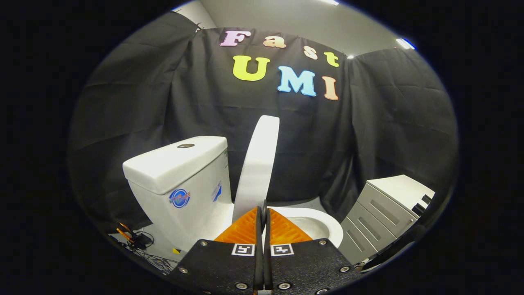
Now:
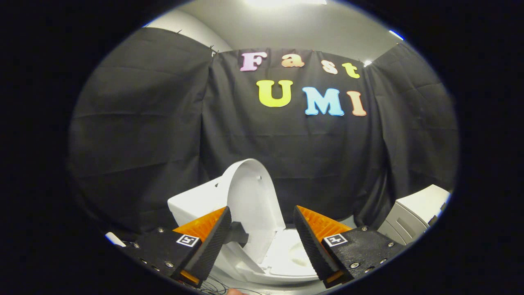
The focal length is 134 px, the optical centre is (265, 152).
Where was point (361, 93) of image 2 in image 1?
[337, 80]
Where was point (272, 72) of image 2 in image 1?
[252, 49]
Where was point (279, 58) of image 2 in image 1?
[262, 38]
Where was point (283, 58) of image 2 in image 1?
[266, 39]
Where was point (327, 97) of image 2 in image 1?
[302, 78]
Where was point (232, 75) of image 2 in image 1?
[210, 48]
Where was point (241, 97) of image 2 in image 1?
[214, 68]
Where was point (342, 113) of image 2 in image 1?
[314, 94]
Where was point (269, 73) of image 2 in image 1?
[248, 49]
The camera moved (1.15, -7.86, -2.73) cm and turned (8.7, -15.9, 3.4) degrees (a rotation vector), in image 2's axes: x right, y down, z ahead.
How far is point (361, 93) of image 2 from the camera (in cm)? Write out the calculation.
Match in image 1: (337, 80)
Lens distortion: too large to triangulate
Estimated depth ≈ 99.3 cm
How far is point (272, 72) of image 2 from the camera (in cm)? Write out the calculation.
Match in image 1: (252, 49)
Lens distortion: too large to triangulate
Estimated depth ≈ 108.8 cm
